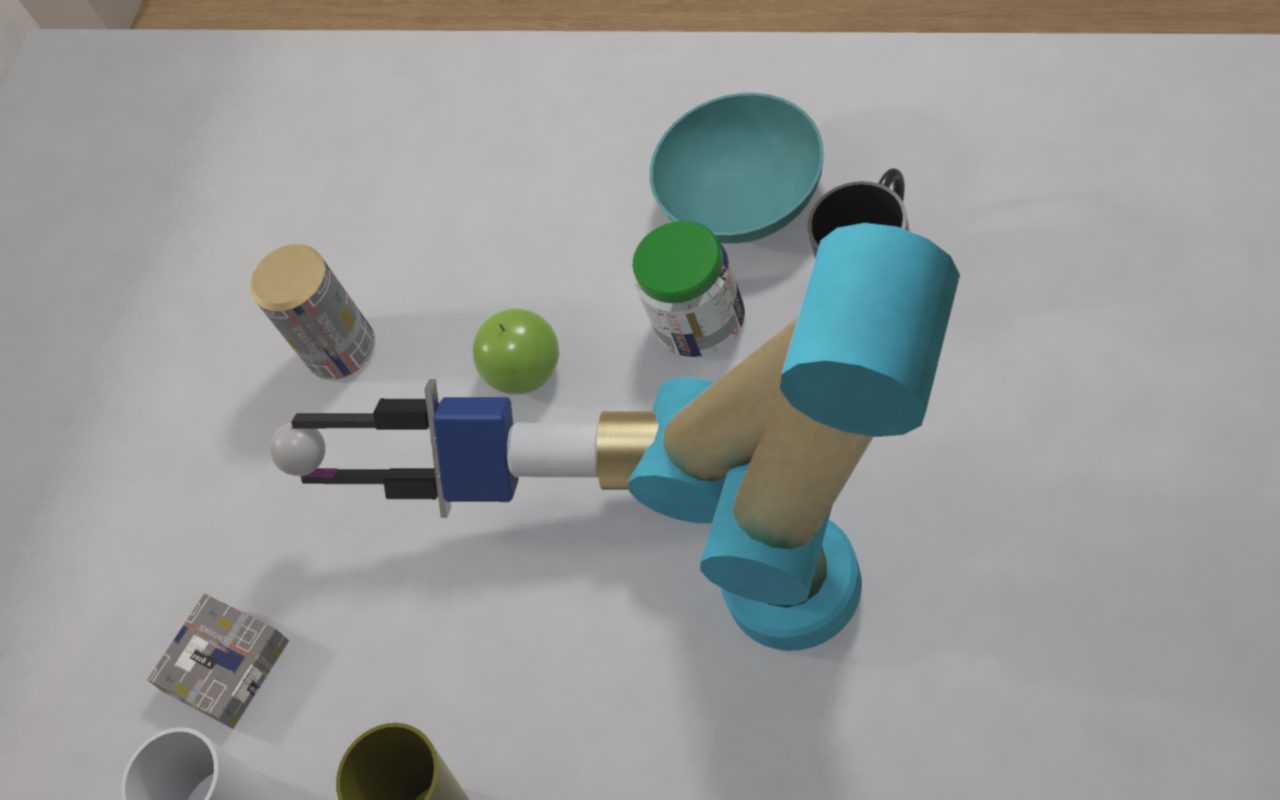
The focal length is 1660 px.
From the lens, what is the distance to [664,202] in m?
1.418

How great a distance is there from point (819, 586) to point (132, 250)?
0.780 meters

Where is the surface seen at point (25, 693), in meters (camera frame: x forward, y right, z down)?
(1.371, -0.508, 0.243)

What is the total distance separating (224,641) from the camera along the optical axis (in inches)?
51.95

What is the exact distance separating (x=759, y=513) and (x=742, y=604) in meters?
0.160

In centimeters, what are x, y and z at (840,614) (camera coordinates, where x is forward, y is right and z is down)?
(120.5, 14.6, 15.6)

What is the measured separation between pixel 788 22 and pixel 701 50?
95.1 centimetres

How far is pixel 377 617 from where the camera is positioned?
52.27 inches

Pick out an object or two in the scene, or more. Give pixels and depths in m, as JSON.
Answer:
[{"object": "ball", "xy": [297, 450], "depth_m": 1.283}, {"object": "bowl", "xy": [738, 166], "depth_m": 1.461}]

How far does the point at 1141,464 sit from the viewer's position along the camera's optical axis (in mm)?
1237

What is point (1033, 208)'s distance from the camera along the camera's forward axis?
137.2cm

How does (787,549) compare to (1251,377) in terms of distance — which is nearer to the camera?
(787,549)

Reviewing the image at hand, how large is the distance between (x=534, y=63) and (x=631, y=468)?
0.514 m

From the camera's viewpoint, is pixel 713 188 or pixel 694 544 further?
pixel 713 188

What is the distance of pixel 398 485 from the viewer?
129.9 centimetres

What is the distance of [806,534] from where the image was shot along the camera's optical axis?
43.28 inches

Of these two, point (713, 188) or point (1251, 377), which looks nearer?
point (1251, 377)

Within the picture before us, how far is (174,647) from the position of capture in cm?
132.8
